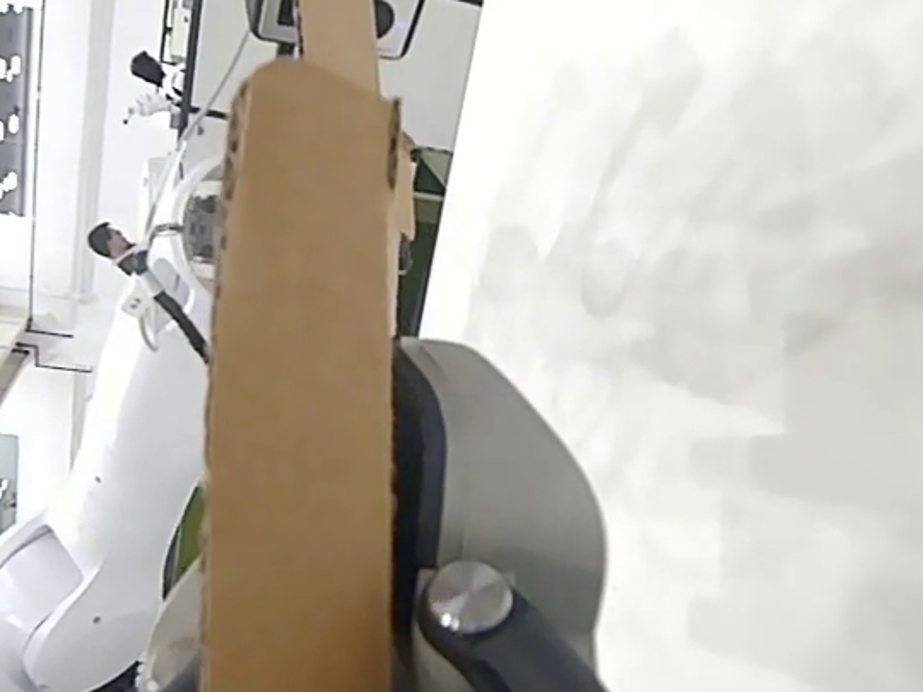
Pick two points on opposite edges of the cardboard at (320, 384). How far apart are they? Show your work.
Real size ≈ 1.8 cm
Edge pixels: (208, 386), (389, 384)
Apparent size = √((389 - 208)² + (386 - 384)²) = 181 px
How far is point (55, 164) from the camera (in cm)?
614.9
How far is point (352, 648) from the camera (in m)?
0.08
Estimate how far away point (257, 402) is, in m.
0.08
